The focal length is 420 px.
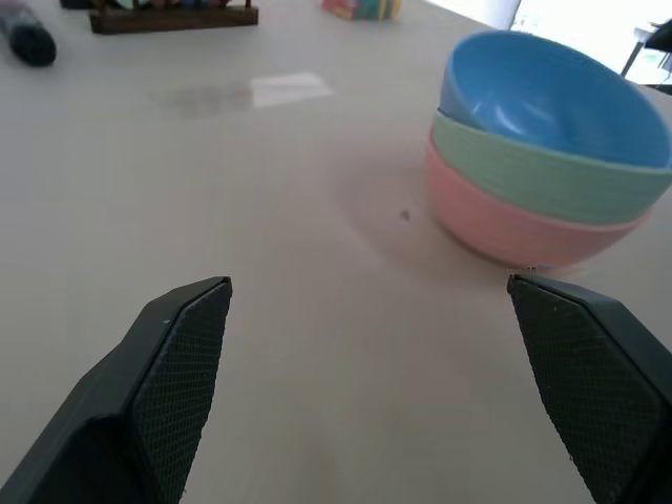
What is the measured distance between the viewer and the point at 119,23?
47.6 centimetres

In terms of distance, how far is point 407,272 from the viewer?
24.6 centimetres

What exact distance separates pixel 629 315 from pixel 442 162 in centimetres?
17.6

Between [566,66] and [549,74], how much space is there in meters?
0.011

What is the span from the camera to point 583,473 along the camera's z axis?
0.074 m

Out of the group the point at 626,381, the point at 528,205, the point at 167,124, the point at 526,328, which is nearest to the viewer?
the point at 626,381

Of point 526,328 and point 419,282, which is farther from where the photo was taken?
point 419,282

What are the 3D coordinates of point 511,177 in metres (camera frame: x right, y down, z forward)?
(0.087, -0.039, 0.206)

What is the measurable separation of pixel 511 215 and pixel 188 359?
0.618ft

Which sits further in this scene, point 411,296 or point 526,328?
point 411,296

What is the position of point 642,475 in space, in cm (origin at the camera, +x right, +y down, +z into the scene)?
(4.5, 3.2, 6.0)

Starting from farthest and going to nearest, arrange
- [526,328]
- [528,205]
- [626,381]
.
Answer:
[528,205], [526,328], [626,381]

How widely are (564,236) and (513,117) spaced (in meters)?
0.119

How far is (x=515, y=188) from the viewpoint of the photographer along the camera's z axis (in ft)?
0.679

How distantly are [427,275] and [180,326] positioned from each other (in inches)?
7.62

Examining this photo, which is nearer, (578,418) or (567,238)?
(578,418)

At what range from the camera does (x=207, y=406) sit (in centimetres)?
8.4

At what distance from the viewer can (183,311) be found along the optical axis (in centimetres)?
7.5

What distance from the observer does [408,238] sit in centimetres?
27.0

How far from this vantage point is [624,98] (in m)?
0.261

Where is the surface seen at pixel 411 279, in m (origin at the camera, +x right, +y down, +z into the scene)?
(0.043, 0.014, 0.242)

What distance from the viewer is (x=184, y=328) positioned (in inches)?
2.87
